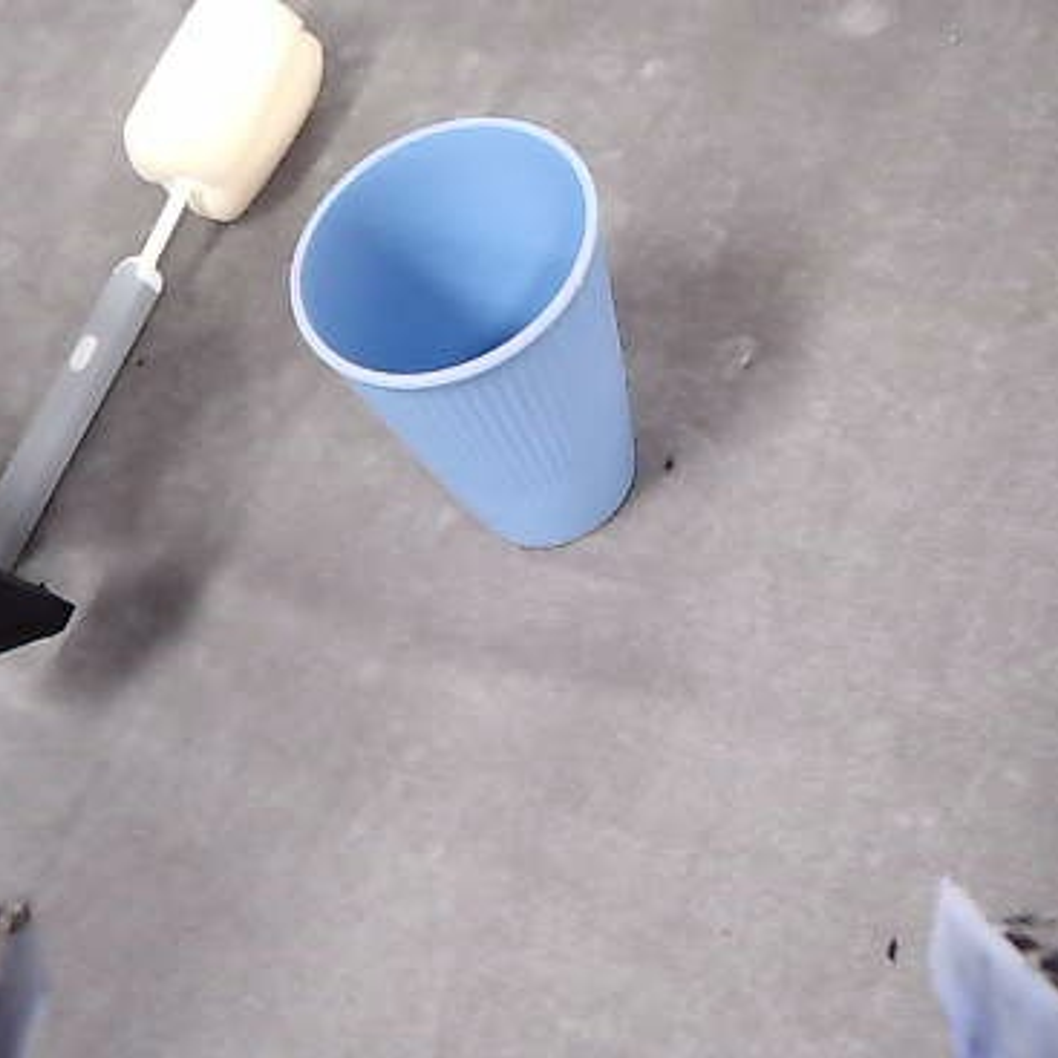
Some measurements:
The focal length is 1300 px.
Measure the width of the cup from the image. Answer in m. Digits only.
0.076
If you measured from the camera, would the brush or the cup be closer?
cup
